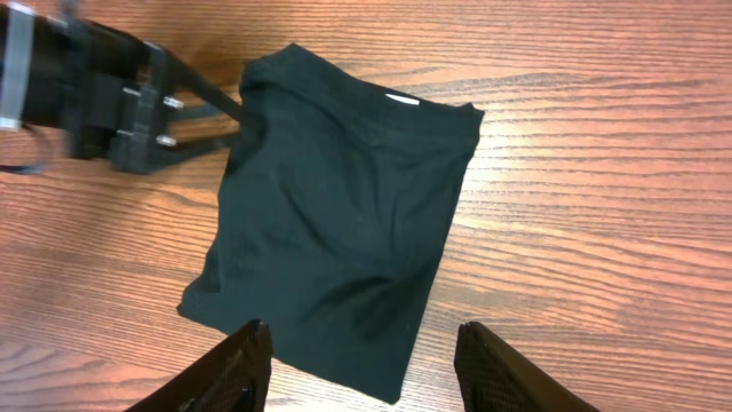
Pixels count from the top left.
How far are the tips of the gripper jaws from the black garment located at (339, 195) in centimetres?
21.4 cm
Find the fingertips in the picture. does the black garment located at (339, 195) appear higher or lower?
higher
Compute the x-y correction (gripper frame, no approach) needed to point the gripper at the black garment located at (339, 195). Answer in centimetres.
2.1 cm to the left, 4.8 cm down
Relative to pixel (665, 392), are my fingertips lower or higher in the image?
higher
